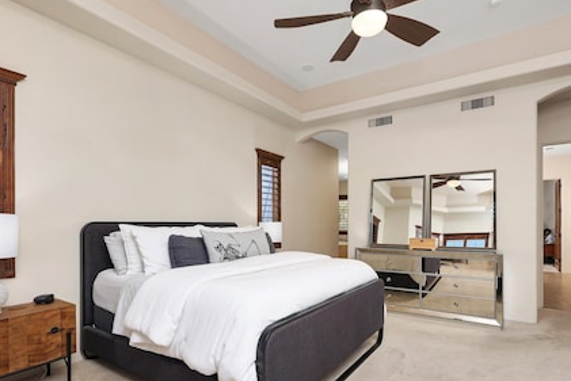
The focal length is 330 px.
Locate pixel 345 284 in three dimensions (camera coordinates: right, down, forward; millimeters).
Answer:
(466, 741, 2498)

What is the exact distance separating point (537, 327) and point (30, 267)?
5.00m

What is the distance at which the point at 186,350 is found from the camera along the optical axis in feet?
5.75

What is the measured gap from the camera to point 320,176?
6.58m

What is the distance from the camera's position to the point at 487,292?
3946mm

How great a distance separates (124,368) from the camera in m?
2.30

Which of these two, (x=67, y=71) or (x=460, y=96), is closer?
(x=67, y=71)

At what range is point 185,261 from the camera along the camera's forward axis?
2770 millimetres

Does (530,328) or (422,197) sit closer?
(530,328)

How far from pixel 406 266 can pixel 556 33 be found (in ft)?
9.74

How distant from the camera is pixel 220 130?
173 inches

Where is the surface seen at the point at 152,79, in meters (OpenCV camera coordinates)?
(-1.40, -1.14, 3.62)

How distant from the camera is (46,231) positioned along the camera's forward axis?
2.66 metres

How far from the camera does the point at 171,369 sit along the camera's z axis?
6.34ft

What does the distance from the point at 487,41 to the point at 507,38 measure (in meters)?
0.20

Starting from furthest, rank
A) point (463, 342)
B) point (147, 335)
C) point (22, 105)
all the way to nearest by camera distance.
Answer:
point (463, 342)
point (22, 105)
point (147, 335)

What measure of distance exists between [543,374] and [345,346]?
1569 mm

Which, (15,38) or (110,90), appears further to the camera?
(110,90)

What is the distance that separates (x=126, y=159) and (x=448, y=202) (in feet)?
12.9

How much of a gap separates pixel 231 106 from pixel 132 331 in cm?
322

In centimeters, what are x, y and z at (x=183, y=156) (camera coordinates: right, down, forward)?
(-118, -37, 390)

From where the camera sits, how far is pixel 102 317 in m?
2.65

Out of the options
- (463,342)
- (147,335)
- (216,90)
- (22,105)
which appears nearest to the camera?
(147,335)
